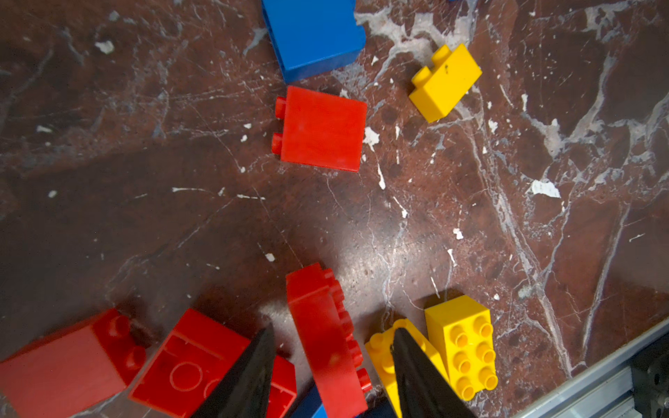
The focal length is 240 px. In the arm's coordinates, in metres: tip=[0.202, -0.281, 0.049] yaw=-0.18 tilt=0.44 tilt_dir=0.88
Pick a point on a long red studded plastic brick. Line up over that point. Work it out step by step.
Long red studded plastic brick: at (322, 362)
Where the gripper would land: (326, 330)
Error right in the picture ≈ -0.001 m
Error up in the picture ≈ -0.014 m
Picture right, in the arm's axes = (cos(yaw), sin(yaw)) = (cos(-0.18), sin(-0.18)) = (0.984, -0.179)
Picture up, in the arm's axes = (-sin(yaw), cos(yaw)) = (0.179, 0.984)
Move = error right × picture right + error up × picture up = -0.001 × (0.984, -0.179) + (-0.014) × (0.179, 0.984) = (-0.003, -0.014) m
New position = tip + move = (0.202, -0.281) + (-0.003, -0.014) = (0.199, -0.295) m
Distance to move = √((-0.003)² + (-0.014)²) = 0.014 m
Lined up to begin with (within 0.02 m)? 0.014 < 0.02, so yes
